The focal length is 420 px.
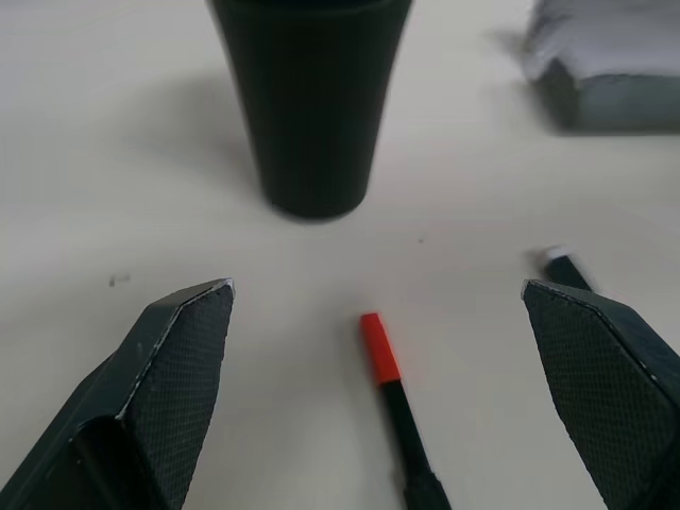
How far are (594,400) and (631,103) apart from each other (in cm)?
25.1

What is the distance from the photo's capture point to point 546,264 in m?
0.21

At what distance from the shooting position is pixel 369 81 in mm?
155

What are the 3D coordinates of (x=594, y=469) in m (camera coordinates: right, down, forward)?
(0.045, 0.038, 0.074)

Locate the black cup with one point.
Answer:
[310, 101]

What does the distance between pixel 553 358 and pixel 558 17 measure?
0.31 meters

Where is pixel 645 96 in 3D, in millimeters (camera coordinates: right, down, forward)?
(184, -96, 251)

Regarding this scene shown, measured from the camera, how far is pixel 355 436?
15.9 centimetres

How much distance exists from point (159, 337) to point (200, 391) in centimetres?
1.8

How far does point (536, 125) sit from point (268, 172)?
0.18m

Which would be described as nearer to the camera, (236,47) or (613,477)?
(613,477)

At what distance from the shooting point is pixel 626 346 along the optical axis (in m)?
0.07

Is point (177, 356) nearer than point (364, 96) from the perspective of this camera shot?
Yes

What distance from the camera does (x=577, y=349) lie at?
8.0 cm

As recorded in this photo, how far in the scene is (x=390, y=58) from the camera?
0.508ft

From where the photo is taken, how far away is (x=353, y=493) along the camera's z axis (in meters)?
0.15

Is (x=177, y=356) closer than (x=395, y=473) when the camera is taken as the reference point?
Yes

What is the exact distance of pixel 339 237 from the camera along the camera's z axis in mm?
213
